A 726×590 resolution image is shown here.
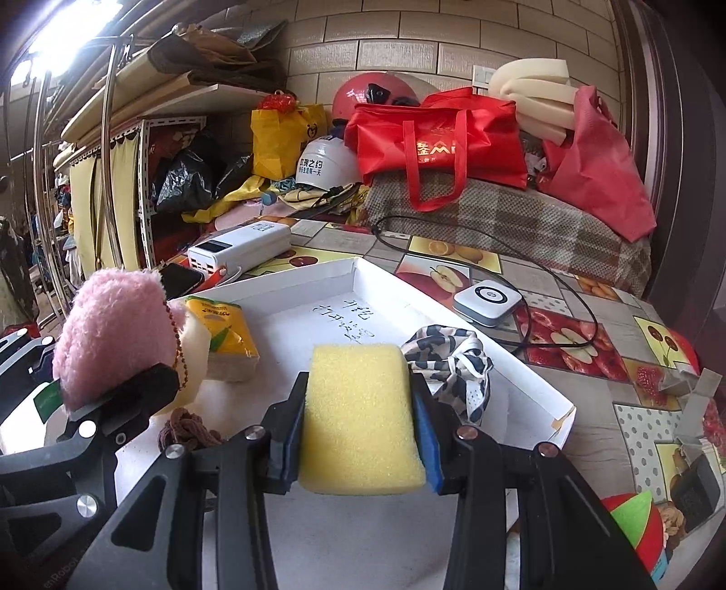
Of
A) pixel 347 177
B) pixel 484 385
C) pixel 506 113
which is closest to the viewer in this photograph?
pixel 484 385

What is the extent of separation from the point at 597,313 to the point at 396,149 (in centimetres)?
47.3

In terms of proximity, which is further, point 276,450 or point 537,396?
point 537,396

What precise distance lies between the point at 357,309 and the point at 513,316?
0.182 metres

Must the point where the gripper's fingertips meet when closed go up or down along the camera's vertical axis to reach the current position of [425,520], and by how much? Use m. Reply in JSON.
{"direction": "down", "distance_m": 0.073}

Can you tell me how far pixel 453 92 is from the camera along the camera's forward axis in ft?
1.547

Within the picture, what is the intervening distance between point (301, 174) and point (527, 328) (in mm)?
676

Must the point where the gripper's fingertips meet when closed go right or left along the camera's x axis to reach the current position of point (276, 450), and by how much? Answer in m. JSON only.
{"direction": "left", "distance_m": 0.025}

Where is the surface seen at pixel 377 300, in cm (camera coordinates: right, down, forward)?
(1.7, -0.7, 26.8)

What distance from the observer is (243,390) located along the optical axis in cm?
17.6

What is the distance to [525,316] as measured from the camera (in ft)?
0.955

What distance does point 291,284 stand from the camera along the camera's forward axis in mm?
254

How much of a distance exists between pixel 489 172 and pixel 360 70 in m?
0.611

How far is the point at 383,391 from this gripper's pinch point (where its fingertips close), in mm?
34

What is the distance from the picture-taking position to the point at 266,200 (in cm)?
65.8

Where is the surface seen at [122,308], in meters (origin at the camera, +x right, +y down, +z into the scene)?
(-0.082, 0.000, 0.071)

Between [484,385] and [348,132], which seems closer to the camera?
[484,385]

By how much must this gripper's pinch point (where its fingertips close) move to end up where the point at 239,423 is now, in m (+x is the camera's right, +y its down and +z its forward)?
(-0.076, 0.036, 0.024)

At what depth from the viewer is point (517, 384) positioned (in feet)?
0.531

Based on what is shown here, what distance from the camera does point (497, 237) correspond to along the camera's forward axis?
1.737 feet

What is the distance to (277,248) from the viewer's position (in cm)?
38.1

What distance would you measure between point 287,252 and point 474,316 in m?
0.277

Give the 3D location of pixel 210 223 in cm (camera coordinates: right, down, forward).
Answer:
(-51.2, -29.2, 83.6)

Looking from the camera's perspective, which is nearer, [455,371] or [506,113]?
[455,371]

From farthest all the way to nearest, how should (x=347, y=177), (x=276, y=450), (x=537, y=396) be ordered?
(x=347, y=177)
(x=537, y=396)
(x=276, y=450)

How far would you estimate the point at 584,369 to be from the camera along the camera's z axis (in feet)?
0.705

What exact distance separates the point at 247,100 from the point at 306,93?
0.779ft
